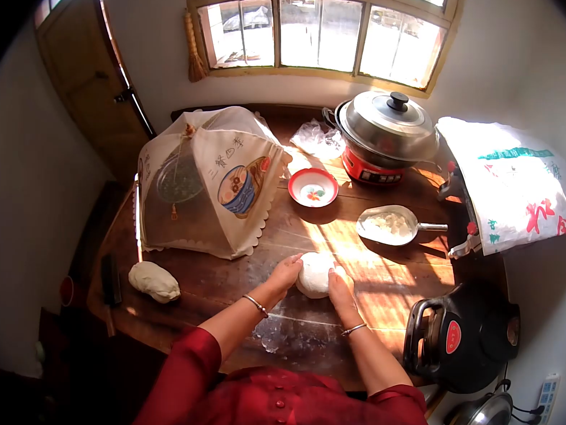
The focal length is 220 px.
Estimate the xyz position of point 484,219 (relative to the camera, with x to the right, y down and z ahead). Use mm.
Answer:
(435, 8, 332)

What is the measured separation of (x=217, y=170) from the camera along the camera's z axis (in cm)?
56.7

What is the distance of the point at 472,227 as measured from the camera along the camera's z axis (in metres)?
0.42

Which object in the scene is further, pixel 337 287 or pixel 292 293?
pixel 292 293

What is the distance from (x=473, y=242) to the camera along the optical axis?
1.438ft

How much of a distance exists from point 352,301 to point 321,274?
10.4 centimetres

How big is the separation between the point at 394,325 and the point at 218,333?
459mm

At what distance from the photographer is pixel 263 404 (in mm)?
201

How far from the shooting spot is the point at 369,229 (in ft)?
2.08

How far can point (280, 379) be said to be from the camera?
30.0cm

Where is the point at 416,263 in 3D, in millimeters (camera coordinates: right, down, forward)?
(403, 152, 569)

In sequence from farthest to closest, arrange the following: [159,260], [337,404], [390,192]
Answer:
[390,192] → [159,260] → [337,404]

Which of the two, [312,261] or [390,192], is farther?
[390,192]

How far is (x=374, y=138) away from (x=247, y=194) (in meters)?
0.41

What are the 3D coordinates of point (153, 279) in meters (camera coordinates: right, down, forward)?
(-0.365, 0.178, 0.521)

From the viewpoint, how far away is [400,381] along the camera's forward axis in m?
0.27

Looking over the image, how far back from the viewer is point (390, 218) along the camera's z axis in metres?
0.63

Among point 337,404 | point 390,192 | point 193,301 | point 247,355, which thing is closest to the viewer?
point 337,404

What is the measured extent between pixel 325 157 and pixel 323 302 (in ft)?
1.65

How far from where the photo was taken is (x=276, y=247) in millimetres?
623

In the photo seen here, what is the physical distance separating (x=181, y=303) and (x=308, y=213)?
0.47 meters

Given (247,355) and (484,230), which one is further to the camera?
(247,355)

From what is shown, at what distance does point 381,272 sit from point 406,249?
11.9 cm
